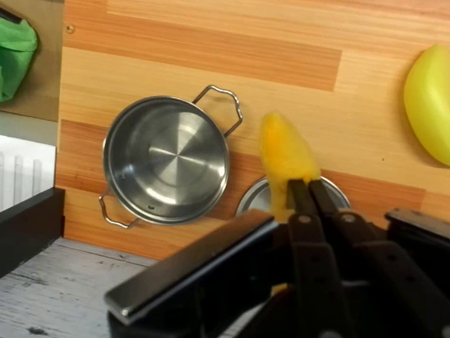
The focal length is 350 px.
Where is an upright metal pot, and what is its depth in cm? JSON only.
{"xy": [164, 161], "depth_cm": 29.9}
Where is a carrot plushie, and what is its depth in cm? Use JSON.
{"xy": [285, 156], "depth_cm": 17.9}
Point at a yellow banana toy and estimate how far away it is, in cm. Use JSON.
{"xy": [435, 113], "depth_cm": 24.1}
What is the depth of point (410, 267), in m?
0.090
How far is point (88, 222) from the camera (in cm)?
32.6
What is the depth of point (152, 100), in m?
0.260
